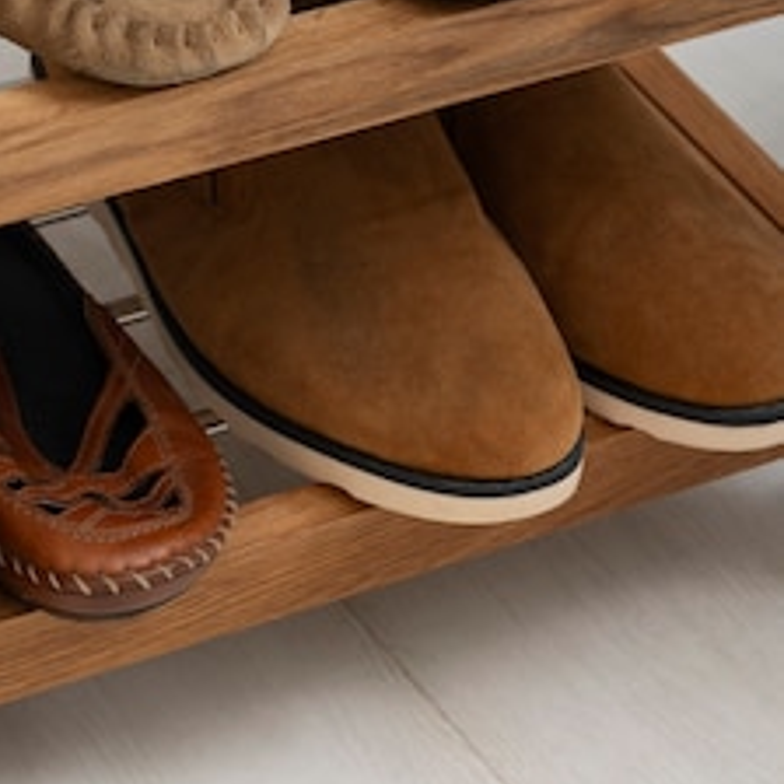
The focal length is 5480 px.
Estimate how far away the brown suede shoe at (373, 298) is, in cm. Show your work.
Opposite edges: (279, 153), (465, 525)
True span parallel to the image plane ≈ 21.1 cm
Span in pixels = √((465 − 279)² + (525 − 153)²) = 416 px
Distance from the camera = focal length × true span / span in pixels = 5480 × 21.1 / 416 = 278.0 cm
